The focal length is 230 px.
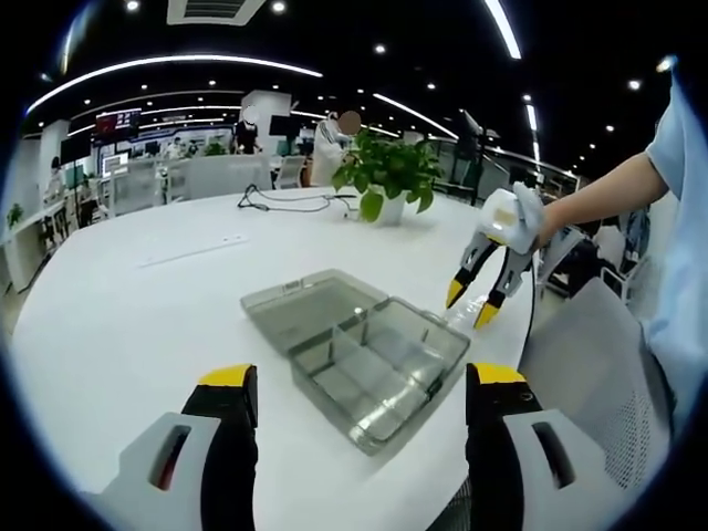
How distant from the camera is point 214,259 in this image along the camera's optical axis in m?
0.398

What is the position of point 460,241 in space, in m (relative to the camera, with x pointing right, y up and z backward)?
(0.337, 0.075, -0.729)

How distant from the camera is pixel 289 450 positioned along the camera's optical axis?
0.139 metres

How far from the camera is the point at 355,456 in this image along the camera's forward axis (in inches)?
5.69

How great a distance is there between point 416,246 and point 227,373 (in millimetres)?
579

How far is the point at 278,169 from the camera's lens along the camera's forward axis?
8.703ft

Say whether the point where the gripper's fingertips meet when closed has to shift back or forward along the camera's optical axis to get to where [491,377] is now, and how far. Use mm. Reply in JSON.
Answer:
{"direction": "back", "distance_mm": 30}

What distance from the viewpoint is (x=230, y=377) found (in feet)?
0.280

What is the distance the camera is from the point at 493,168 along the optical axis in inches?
163.46

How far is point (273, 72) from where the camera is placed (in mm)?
3501

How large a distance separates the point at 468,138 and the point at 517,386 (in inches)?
90.64

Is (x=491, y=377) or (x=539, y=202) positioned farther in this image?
(x=539, y=202)

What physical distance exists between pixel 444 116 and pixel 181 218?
5.253 m

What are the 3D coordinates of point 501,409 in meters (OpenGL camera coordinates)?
(0.053, -0.055, -0.063)

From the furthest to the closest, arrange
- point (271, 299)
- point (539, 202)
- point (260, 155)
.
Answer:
1. point (260, 155)
2. point (271, 299)
3. point (539, 202)

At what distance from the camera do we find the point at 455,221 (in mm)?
997

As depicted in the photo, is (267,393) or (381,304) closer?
(267,393)

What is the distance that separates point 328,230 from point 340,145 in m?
1.216

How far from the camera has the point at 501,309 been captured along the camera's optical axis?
378 millimetres

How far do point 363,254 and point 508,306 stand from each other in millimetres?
328

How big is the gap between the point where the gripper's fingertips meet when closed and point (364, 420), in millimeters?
105

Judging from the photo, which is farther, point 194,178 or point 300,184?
point 300,184

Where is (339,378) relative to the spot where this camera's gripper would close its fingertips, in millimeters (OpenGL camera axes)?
(-25, -60, -104)

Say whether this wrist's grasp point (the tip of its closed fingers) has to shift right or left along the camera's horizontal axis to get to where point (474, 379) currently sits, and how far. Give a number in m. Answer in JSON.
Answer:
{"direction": "right", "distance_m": 0.050}

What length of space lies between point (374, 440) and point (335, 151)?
1702mm

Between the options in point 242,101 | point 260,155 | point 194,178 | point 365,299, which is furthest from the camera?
point 242,101

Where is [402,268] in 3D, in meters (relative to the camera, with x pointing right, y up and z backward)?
(0.087, -0.009, -0.478)
